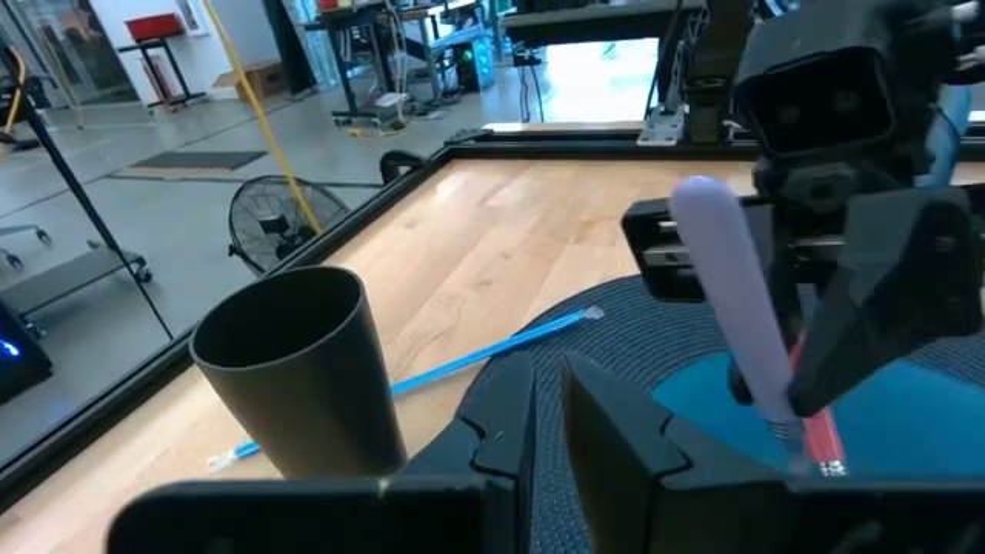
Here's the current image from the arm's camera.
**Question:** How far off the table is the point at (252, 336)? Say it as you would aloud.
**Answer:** four inches

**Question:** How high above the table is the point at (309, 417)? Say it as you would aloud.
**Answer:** four inches

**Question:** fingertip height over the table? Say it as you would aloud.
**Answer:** seven inches

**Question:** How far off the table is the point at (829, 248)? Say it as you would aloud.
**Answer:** six inches

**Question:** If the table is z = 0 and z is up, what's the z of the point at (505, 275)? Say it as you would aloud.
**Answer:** zero inches

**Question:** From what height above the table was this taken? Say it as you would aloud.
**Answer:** ten inches

